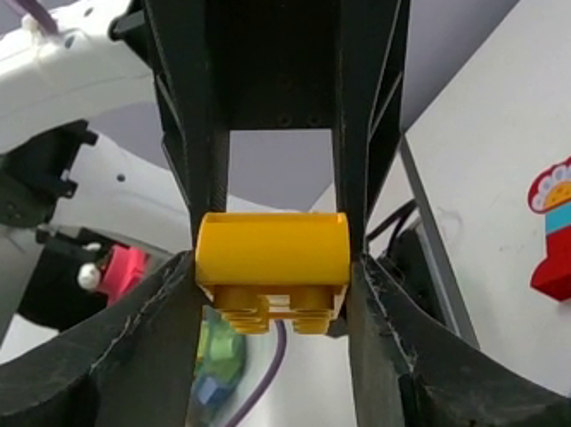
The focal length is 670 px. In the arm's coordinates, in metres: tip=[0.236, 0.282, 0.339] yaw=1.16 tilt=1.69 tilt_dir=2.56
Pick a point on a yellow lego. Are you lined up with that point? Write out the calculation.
Yellow lego: at (268, 266)
Going straight down, the gripper lands: right of the picture
Error right in the picture ≈ 0.004 m
Error up in the picture ≈ -0.007 m
Picture right, in the arm's axes = (cos(yaw), sin(yaw)) = (cos(1.16), sin(1.16)) = (0.399, 0.917)
Picture up, in the arm's axes = (-sin(yaw), cos(yaw)) = (-0.917, 0.399)
Move = error right × picture right + error up × picture up = 0.004 × (0.399, 0.917) + (-0.007) × (-0.917, 0.399) = (0.008, 0.001) m
New position = tip + move = (0.236, 0.282) + (0.008, 0.001) = (0.244, 0.283) m
Distance to move = √(0.008² + 0.001²) = 0.008 m
Lined up (within 0.02 m)? 0.008 < 0.02, so yes
